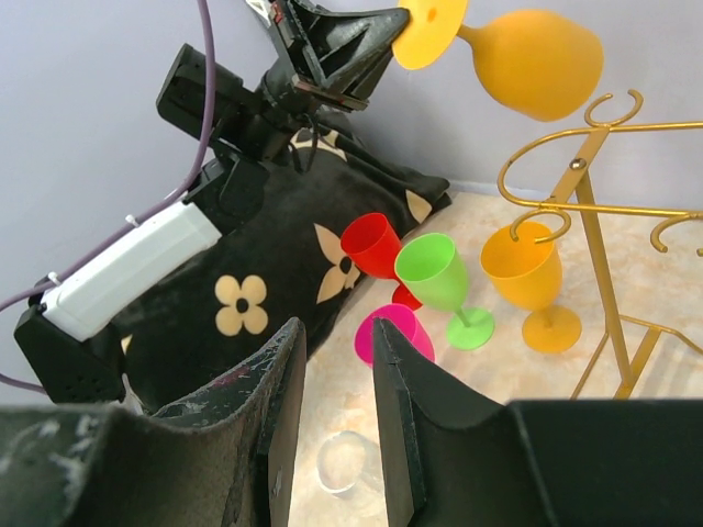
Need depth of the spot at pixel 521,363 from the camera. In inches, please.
about 22.3 in
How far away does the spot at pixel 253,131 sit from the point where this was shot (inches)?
about 16.4 in
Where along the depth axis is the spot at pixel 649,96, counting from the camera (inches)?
about 19.8 in
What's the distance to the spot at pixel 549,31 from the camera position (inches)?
about 12.8 in
